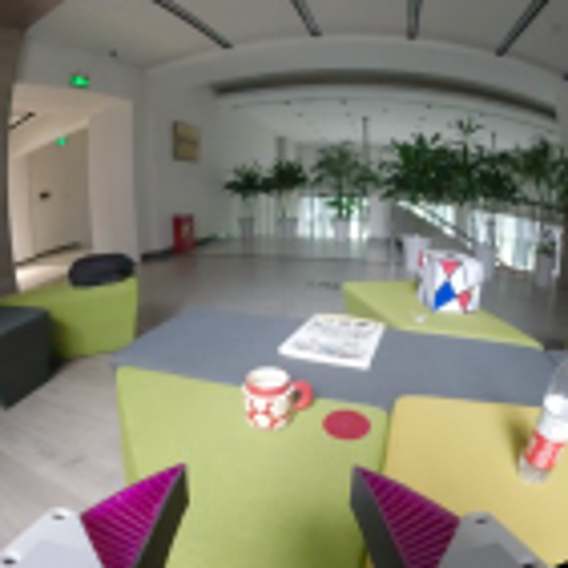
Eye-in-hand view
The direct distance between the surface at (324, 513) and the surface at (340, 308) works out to 2.35 meters.
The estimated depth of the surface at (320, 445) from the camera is 0.57 meters.
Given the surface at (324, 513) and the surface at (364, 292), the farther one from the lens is the surface at (364, 292).
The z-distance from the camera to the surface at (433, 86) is 5.00 meters.
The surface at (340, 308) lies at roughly 2.73 meters from the camera.
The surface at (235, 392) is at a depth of 0.75 meters.
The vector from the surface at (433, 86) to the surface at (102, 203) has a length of 5.69 meters.
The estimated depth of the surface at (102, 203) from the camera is 4.62 meters.
